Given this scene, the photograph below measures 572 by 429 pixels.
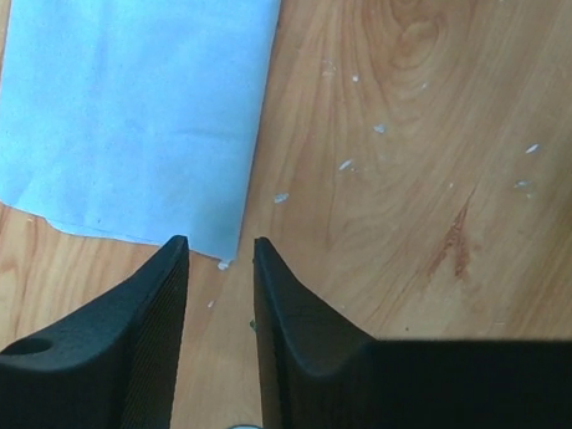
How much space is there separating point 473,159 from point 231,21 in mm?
80

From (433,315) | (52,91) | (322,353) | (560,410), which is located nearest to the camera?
(560,410)

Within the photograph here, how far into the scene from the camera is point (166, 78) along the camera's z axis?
145 mm

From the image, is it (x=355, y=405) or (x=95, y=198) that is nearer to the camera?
(x=355, y=405)

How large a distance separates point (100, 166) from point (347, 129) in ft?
0.239

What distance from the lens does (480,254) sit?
0.561 feet

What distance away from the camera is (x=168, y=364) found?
0.111 meters

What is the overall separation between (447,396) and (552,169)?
149 mm

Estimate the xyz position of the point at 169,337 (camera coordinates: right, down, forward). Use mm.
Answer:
(-25, 26, 112)

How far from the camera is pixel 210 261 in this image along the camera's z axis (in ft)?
0.544

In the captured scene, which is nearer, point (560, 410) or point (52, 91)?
point (560, 410)

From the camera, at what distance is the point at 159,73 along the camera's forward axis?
0.475 feet

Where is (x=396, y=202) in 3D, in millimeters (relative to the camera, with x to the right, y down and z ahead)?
(32, -4, 163)

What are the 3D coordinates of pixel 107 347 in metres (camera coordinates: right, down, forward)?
(-0.025, 0.019, 0.074)

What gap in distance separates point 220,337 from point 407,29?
0.358 ft

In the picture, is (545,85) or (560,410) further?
(545,85)

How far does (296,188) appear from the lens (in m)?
0.159

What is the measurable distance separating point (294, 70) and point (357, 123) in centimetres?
2.4

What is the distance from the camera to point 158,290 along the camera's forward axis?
0.103m

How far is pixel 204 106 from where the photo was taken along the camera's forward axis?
0.149m

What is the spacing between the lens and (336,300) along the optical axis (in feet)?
0.567

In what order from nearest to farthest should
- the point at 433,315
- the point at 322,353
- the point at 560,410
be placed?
the point at 560,410 → the point at 322,353 → the point at 433,315

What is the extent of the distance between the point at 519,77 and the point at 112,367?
0.136 meters
